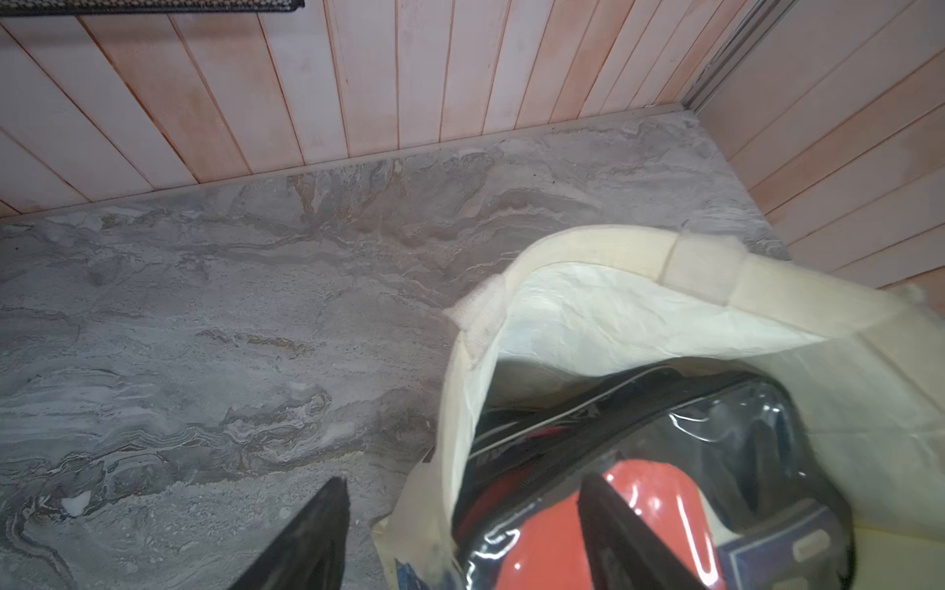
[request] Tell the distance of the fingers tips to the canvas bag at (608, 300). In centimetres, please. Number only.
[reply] 16.5
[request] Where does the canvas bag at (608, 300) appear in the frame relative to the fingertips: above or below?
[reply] above
